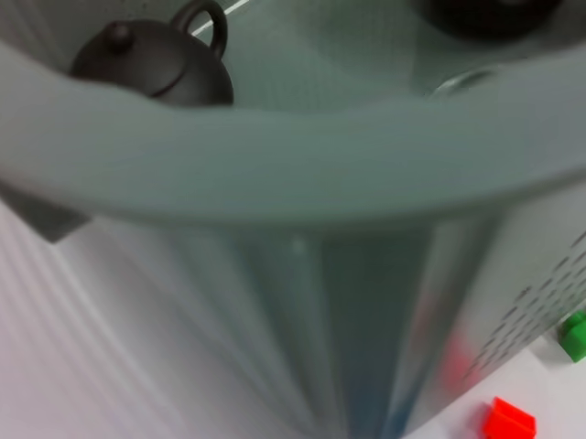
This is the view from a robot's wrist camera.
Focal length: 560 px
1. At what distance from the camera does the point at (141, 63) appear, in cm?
approx. 25.1cm
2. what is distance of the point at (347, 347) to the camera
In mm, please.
approx. 89mm
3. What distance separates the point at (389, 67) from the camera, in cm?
approx. 30.0cm
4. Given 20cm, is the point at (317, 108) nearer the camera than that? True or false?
false
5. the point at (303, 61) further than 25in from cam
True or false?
false
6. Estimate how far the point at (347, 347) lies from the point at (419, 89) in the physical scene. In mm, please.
approx. 229mm
